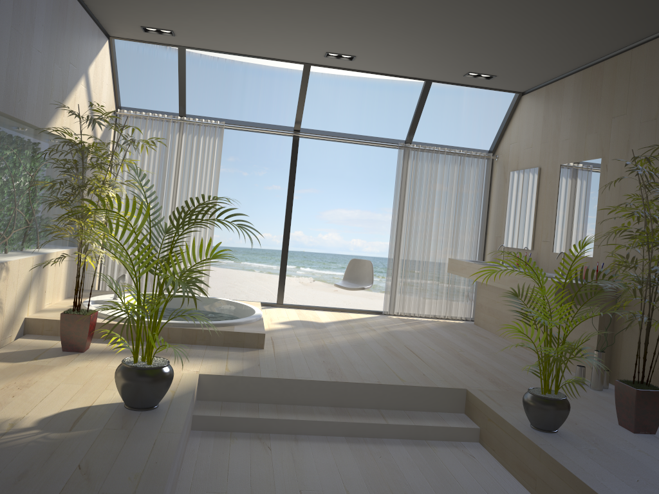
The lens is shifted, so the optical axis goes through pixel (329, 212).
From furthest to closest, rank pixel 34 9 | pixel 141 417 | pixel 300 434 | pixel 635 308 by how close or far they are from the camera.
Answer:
pixel 635 308 → pixel 34 9 → pixel 300 434 → pixel 141 417

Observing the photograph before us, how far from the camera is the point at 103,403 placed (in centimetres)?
300

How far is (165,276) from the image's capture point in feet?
9.84

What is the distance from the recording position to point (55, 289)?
497 centimetres

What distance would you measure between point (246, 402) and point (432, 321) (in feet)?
11.7

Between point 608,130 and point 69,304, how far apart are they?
16.1 ft

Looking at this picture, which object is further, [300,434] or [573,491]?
[300,434]

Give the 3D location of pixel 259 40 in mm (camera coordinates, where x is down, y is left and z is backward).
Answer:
(-1671, 678, -5533)

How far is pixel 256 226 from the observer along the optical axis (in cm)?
1693

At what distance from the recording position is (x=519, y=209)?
20.6 feet

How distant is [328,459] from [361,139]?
4361mm

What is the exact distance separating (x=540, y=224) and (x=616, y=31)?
6.87 feet

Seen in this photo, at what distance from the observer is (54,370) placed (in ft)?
11.4

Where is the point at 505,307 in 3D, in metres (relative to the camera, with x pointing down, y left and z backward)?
(1.02, -1.90, -6.15)

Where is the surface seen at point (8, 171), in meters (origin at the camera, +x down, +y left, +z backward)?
(-0.28, 2.18, -3.88)

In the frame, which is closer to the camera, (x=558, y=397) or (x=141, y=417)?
(x=141, y=417)

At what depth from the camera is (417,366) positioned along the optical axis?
4475mm

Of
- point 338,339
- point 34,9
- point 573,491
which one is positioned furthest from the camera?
point 338,339

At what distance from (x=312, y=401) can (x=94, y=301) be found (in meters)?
2.46

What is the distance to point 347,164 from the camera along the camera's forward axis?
17181 mm

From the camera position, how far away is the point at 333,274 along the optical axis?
17132 millimetres

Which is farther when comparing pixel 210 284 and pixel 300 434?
pixel 210 284

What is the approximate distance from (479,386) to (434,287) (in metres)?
2.91
